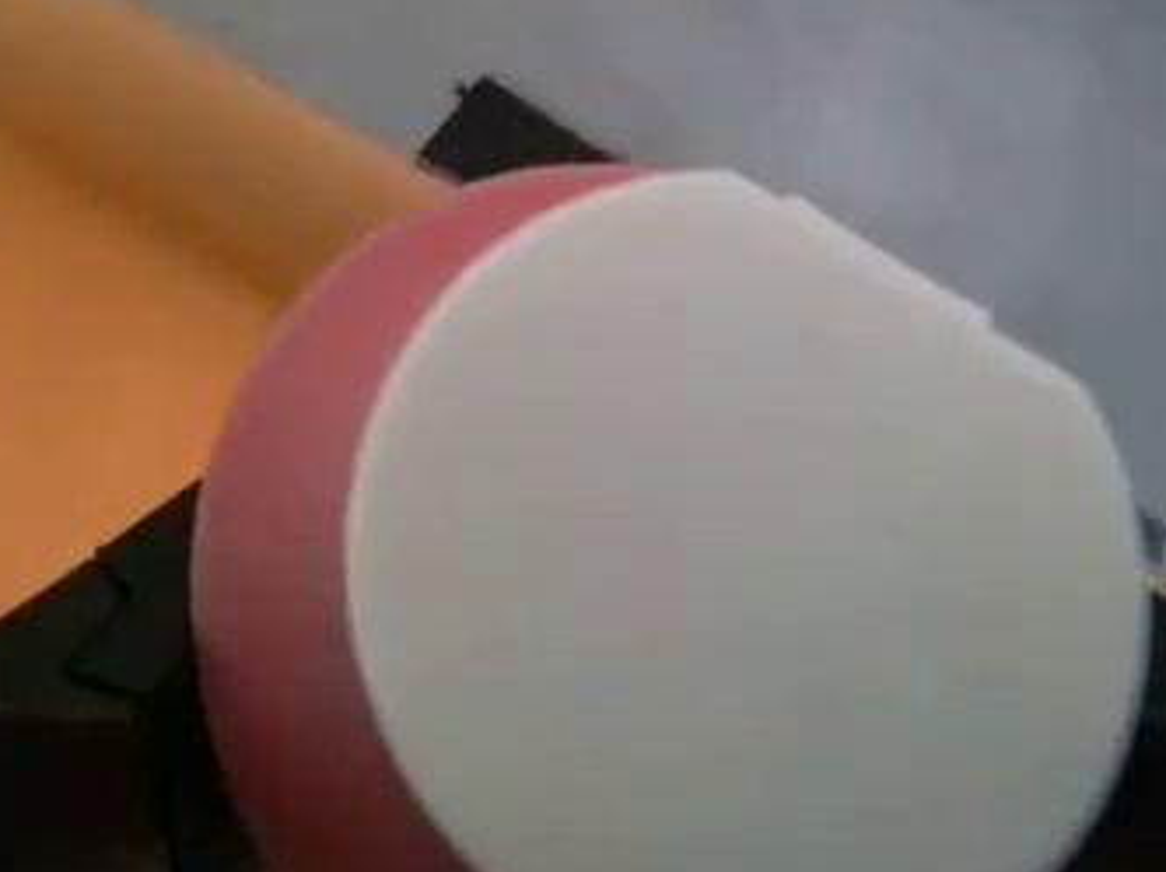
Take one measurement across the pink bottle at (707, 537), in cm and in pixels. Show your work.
Actual size ≈ 5.3 cm
Edges: (197, 537), (1139, 537)
Size in the image = 1139 - 197 = 942 px
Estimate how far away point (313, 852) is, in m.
0.061
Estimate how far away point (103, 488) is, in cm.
20.8
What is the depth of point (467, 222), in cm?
7.5
